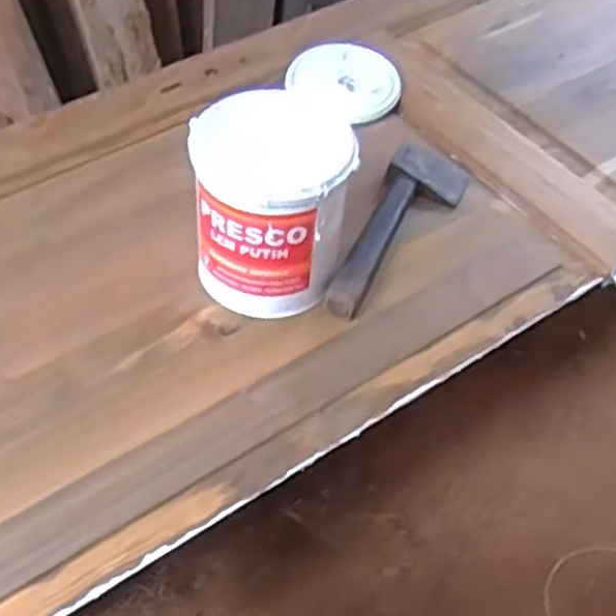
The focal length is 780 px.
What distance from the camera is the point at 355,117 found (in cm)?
123.2

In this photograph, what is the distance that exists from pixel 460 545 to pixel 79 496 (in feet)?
3.066

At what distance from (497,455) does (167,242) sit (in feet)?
3.049

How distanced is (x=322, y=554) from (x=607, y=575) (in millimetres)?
549

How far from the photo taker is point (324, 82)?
49.76 inches

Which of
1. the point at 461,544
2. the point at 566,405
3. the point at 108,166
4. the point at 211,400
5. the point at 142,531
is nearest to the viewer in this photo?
the point at 142,531

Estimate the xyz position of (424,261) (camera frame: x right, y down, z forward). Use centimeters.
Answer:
(15.2, -5.4, 104.9)

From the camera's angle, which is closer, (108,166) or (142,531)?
(142,531)

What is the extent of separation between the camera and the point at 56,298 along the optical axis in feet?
3.121

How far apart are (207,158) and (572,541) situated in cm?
109.2

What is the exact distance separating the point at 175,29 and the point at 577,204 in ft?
2.830

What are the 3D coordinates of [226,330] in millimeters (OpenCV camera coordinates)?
(-99, 32, 946)

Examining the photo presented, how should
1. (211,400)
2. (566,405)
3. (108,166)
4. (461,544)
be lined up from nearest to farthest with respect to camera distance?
(211,400)
(108,166)
(461,544)
(566,405)

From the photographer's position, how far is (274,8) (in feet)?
5.117

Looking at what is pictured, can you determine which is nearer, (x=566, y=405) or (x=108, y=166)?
(x=108, y=166)

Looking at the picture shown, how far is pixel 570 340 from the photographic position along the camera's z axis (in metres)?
1.776

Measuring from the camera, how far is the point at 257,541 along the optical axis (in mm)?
1453

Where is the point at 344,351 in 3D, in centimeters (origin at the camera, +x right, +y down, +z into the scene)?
(4.3, 5.6, 93.7)

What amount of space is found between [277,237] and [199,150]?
0.402 ft

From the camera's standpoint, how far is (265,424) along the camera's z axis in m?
0.860

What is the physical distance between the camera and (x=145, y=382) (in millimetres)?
889

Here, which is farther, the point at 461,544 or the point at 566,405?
the point at 566,405

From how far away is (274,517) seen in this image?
4.839 ft
